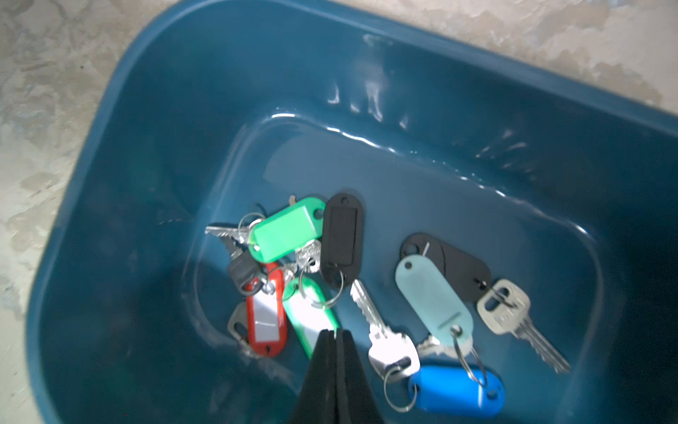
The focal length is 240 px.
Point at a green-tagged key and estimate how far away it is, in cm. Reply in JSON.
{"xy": [283, 233], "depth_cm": 12.7}
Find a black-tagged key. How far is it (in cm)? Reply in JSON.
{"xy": [467, 272], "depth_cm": 12.5}
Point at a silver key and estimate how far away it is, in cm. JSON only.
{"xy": [507, 318], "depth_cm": 12.3}
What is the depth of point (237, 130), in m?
0.134
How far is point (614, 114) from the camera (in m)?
0.071
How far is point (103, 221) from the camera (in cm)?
9.0
